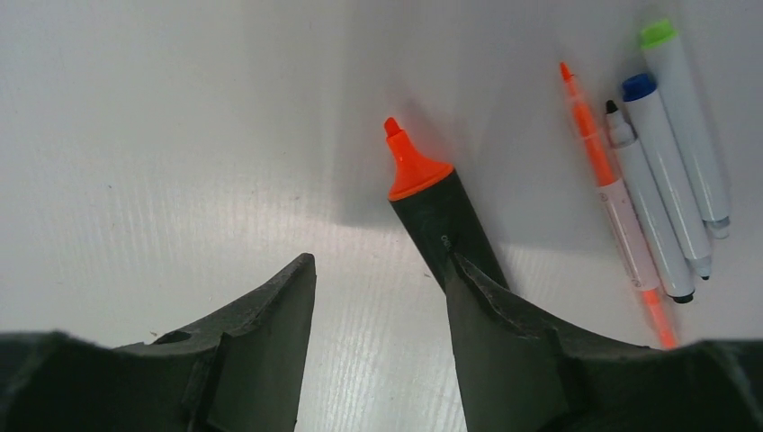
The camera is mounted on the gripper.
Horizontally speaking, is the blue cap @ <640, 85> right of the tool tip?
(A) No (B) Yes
B
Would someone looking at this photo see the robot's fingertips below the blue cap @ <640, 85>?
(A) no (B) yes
B
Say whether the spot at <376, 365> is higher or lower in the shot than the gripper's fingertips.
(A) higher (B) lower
B
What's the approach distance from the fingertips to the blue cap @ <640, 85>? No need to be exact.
3 cm
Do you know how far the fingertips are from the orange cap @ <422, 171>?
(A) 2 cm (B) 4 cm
B
